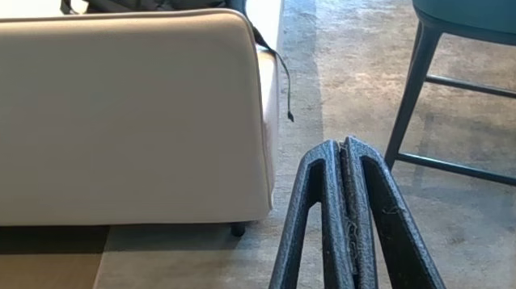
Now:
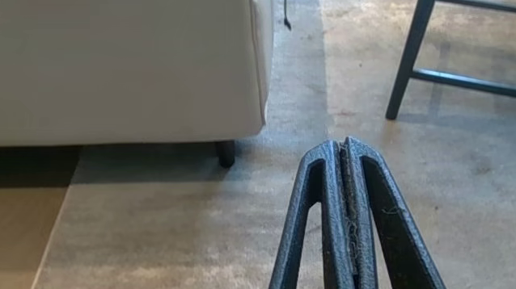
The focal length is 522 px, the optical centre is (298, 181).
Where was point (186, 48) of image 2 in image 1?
[208, 159]
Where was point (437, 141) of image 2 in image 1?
[419, 212]
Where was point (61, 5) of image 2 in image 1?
[108, 130]
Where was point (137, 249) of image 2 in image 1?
out of view
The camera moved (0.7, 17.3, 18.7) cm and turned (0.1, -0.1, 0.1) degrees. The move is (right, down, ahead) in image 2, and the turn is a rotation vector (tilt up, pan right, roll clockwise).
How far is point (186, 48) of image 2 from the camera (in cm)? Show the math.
Match in image 1: (208, 159)
Lens distortion: small
With the camera's turn undone = (208, 159) rotated by (-0.1, 0.1, -0.1) degrees = (209, 160)
Parallax in y = 160 - 48 = 112 px
Pixels from centre = 160 - 181 = -21 px
Depth = (focal length × move down - pixels from centre × move ahead) / parallax = (522 × 17.3 - (-21) × 18.7) / 112 = (9030.6 - (-392.7)) / 112 = 9423.3 / 112 = 84.1 cm
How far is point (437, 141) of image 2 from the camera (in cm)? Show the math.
Match in image 1: (419, 212)
Lens distortion: small
With the camera's turn undone = (419, 212) rotated by (-0.1, 0.1, -0.1) degrees = (420, 213)
Parallax in y = 213 - 141 = 72 px
Pixels from centre = 213 - 181 = 32 px
Depth = (focal length × move down - pixels from centre × move ahead) / parallax = (522 × 17.3 - 32 × 18.7) / 72 = (9030.6 - 598.4) / 72 = 8432.2 / 72 = 117.1 cm
